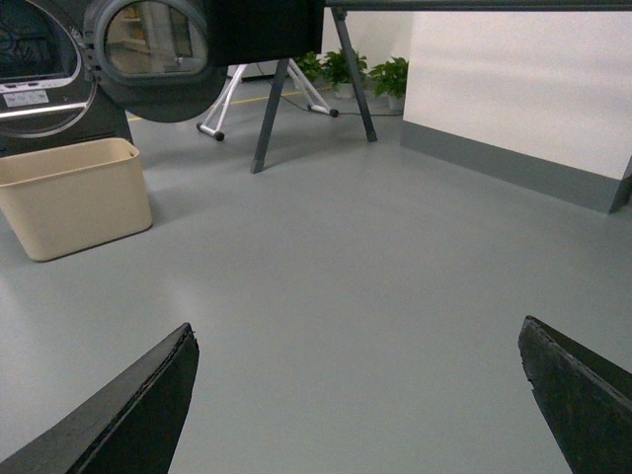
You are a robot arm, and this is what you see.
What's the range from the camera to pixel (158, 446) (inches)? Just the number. 3.2
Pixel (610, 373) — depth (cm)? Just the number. 7.6
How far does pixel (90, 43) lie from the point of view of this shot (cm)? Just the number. 122.7
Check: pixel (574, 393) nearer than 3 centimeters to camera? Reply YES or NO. NO
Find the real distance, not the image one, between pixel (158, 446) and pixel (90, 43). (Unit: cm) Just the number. 148.9
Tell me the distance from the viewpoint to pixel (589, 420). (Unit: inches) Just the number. 3.0
